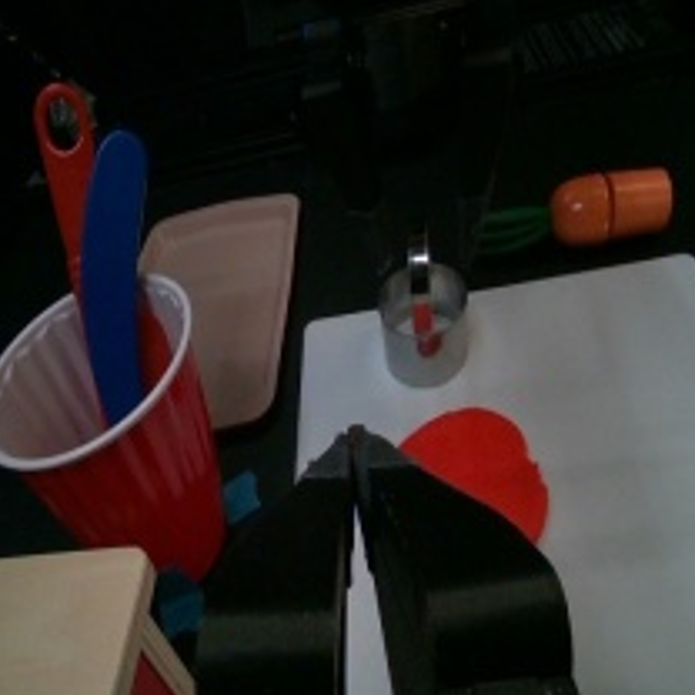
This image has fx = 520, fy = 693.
Is the surface at (689, 436) more than 50 cm from where the picture was taken? (Y/N) -> N.
I'd like the distance from the camera to the red knife @ (61, 158). -> From where the picture was taken, the red knife @ (61, 158) is about 25.8 cm away.
The pink tray @ (232, 292) is how far from the camera? -> The camera sees the pink tray @ (232, 292) at a depth of 44.5 cm.
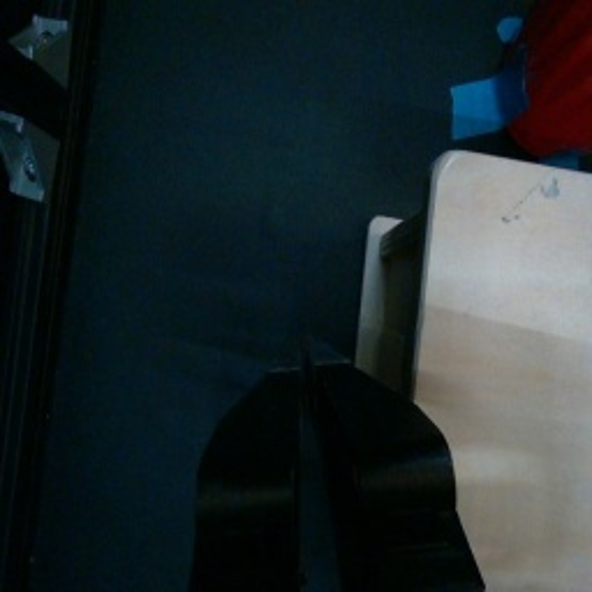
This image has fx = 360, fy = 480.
Is the surface at (139, 396) more than 50 cm from where the picture was taken? (Y/N) -> N.
I'd like the distance from the camera to the surface at (132, 502). -> From where the picture was taken, the surface at (132, 502) is about 23.4 cm away.
The surface at (100, 75) is how far from the camera? -> The camera sees the surface at (100, 75) at a depth of 22.9 cm.
